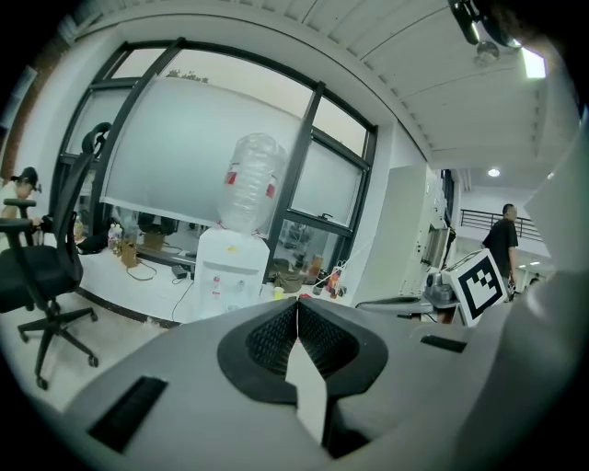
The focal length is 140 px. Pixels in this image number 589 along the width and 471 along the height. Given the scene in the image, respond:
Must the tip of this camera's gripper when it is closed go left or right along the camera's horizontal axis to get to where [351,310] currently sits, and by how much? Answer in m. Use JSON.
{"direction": "right", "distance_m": 0.030}

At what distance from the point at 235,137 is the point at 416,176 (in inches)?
66.13

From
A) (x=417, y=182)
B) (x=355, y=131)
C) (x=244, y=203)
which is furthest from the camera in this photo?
(x=355, y=131)

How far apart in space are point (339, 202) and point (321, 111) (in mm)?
1082

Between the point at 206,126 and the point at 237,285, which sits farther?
the point at 206,126

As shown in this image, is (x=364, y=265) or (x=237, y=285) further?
(x=364, y=265)

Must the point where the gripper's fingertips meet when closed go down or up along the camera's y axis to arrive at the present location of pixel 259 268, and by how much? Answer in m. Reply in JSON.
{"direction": "down", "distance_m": 0.102}

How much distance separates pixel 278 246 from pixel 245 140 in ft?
3.432

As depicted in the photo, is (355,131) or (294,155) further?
(355,131)

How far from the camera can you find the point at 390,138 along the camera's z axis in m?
1.318

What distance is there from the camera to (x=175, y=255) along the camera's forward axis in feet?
3.406

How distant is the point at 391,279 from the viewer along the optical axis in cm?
107.8

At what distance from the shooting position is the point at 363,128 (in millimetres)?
1542

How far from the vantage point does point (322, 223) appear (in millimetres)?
1423

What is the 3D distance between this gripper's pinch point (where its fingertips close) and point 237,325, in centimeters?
6.0

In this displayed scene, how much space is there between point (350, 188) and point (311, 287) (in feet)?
4.024

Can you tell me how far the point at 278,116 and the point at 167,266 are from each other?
1.654 meters

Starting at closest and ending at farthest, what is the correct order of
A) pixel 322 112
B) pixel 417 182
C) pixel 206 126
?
1. pixel 206 126
2. pixel 417 182
3. pixel 322 112

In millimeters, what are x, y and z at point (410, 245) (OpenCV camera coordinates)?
(1000, 97, 992)

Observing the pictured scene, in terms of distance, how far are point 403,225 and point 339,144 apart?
1.044 meters

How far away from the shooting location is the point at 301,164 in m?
1.210

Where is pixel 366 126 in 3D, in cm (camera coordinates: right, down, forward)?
(99.3, -148.3, 150.6)

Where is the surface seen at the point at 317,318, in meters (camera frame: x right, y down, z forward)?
(0.015, 0.056, 0.082)

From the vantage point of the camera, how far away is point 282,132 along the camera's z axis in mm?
1135

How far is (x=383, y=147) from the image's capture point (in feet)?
4.624

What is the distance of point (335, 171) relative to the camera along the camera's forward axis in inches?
56.23

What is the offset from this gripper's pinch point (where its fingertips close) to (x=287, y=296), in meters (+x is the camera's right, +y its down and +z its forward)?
(-0.067, 0.481, 1.011)
